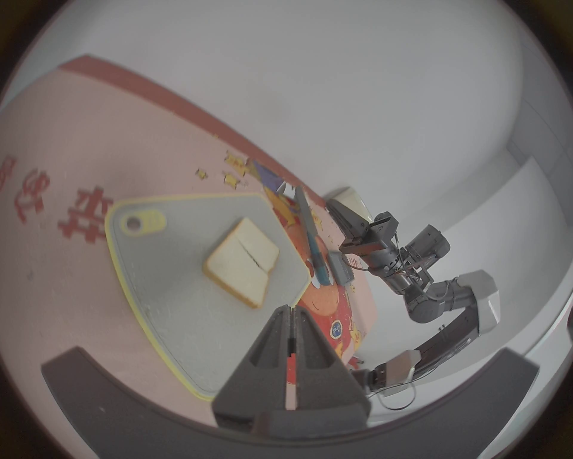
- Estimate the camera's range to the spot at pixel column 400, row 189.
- about 63.8 centimetres
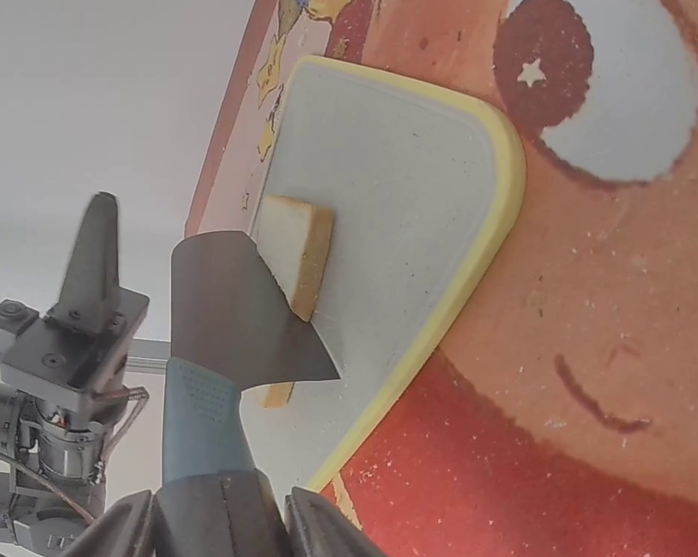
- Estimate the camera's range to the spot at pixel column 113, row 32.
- about 35.8 centimetres
